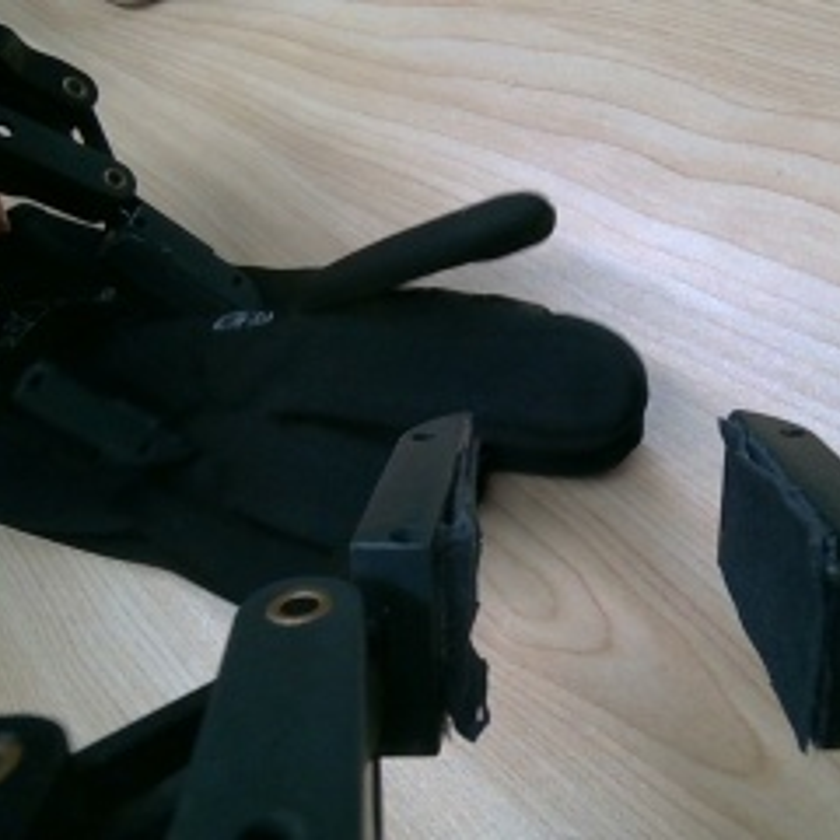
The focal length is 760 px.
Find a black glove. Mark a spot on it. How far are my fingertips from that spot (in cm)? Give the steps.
Where the fingertips would meet: at (597, 464), depth ≈ 11.2 cm
Black glove: at (288, 386), depth ≈ 19.2 cm
Forward = object depth - fingertip depth = 19.2 - 11.2 = 8.0 cm
Right of the fingertips ≈ -7.2 cm
Down from the fingertips ≈ -1.5 cm
Straight-line distance = √(forward² + right² + down²) = √(8.0² + (-7.2)² + (-1.5)²) = 10.9 cm
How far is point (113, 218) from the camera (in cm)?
18.9
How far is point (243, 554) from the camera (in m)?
0.185
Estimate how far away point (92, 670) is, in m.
0.188
